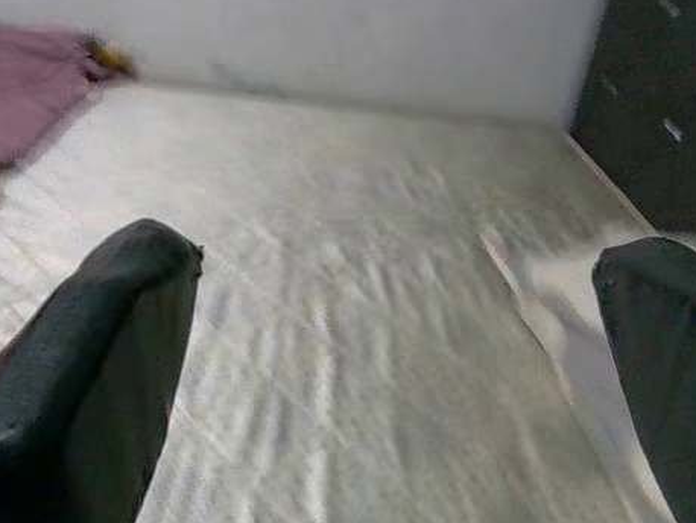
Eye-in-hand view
From where this photo was taken, how far away is point x=259, y=356?
A. 1029 mm
B. 1499 mm
C. 485 mm
D. 707 mm
D
Distance of point x=353, y=516 from the lens?
A. 846 mm
B. 554 mm
B
Between point x=310, y=391 and point x=338, y=295, which is further from where the shot was taken?
A. point x=310, y=391
B. point x=338, y=295
B
Are the camera and point x=260, y=315 separated by more than 400 mm?
A. No
B. Yes
B
